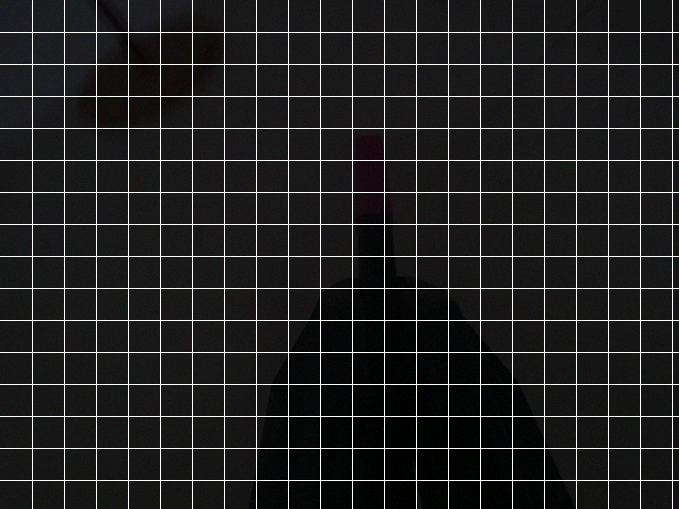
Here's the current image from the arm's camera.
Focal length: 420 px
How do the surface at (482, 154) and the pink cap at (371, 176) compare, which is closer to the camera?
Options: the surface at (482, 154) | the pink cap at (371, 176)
the pink cap at (371, 176)
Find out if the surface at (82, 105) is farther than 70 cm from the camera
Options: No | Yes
No
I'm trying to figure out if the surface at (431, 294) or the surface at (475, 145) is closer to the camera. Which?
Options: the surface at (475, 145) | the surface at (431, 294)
the surface at (431, 294)
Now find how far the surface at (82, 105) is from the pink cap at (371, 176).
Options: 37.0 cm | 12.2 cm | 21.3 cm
37.0 cm
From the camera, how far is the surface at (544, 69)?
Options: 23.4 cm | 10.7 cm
23.4 cm
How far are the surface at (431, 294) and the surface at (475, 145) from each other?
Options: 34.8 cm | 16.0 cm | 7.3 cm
16.0 cm
